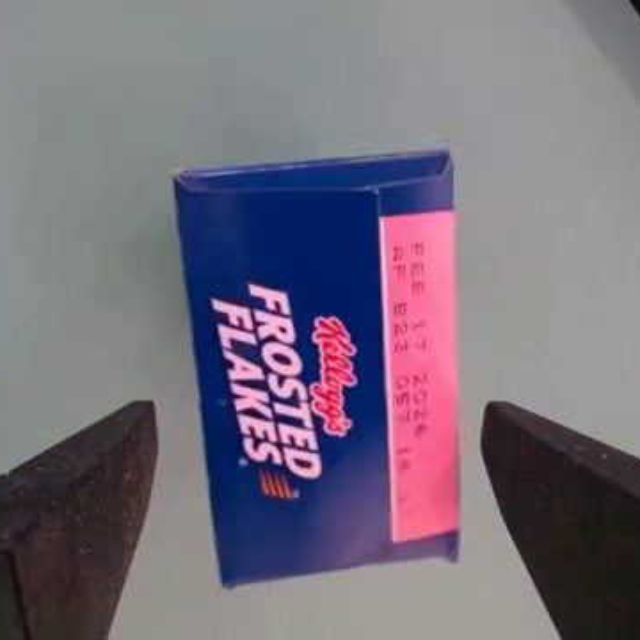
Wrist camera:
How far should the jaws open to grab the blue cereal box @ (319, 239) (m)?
The true width of the blue cereal box @ (319, 239) is 0.043 m.
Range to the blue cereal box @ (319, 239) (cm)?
The distance from the camera to the blue cereal box @ (319, 239) is 8.9 cm.
